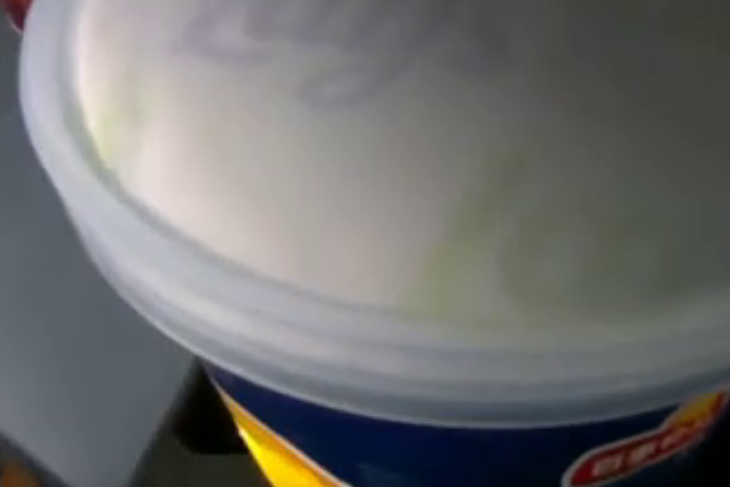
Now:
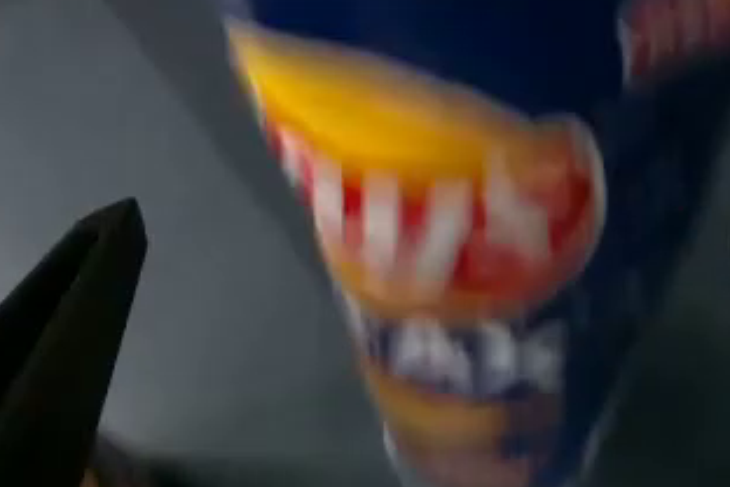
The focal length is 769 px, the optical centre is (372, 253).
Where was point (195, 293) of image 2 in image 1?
[143, 366]
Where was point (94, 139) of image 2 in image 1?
[59, 233]
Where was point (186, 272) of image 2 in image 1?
[135, 348]
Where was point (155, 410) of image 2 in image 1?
[105, 467]
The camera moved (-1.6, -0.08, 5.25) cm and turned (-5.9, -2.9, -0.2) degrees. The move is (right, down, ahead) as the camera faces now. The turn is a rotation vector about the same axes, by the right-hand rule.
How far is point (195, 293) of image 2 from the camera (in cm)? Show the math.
Match in image 1: (143, 366)
Lens distortion: small
With the camera's turn undone = (143, 366) rotated by (5.9, 2.9, 0.2) degrees = (187, 284)
Parallax in y = 284 − 293 = -9 px, too small to triangulate
Estimated depth ≈ 27.1 cm
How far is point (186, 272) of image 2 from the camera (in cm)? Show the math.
Match in image 1: (135, 348)
Lens distortion: small
With the camera's turn undone = (135, 348) rotated by (5.9, 2.9, 0.2) degrees = (178, 267)
Parallax in x = 178 − 186 = -8 px, too small to triangulate
Estimated depth ≈ 27.6 cm
